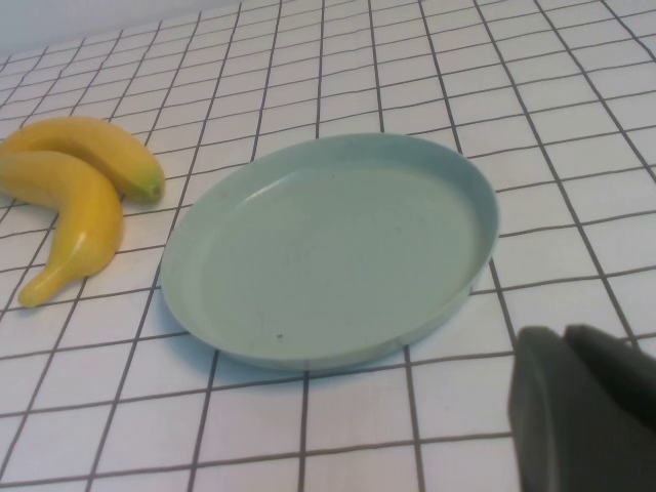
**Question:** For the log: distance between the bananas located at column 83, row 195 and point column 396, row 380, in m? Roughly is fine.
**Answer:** It's about 0.23 m.

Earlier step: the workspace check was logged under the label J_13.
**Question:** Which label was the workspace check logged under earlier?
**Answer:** J_13

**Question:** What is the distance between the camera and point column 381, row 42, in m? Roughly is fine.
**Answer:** That's 0.54 m.

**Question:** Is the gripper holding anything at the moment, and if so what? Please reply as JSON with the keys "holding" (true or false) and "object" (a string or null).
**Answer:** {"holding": false, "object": null}

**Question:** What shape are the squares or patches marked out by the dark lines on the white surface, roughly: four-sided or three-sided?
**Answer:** Four-sided

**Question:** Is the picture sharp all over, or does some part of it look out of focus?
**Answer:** Blurry at the lower right

